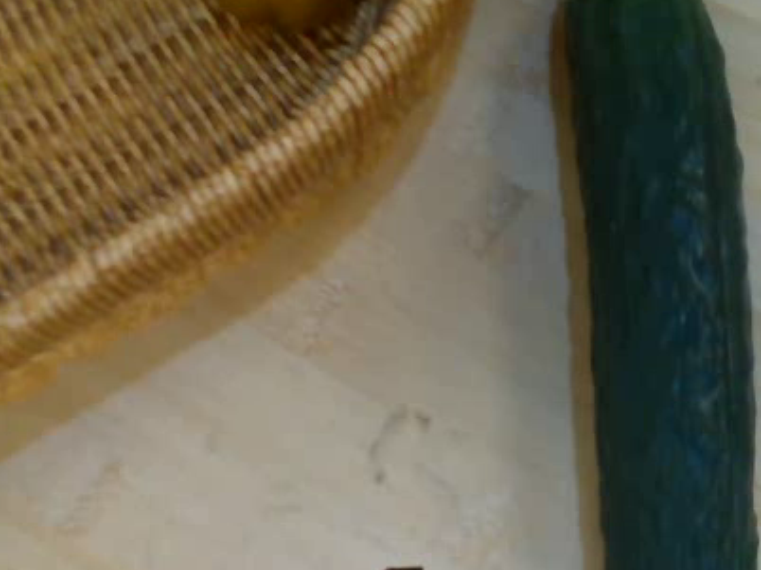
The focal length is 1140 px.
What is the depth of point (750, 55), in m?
0.316
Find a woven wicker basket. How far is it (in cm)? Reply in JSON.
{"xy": [72, 135], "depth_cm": 32.5}
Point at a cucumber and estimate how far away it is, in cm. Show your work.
Location: (661, 169)
Opposite edges: (592, 367), (753, 358)
Span in pixels = √((753 − 592)² + (367 − 358)²) = 161 px
Real span ≈ 3.7 cm
Depth = focal length × real span / span in pixels = 1140 × 3.7 / 161 = 26.2 cm
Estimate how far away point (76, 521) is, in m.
0.304
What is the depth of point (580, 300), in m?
0.304
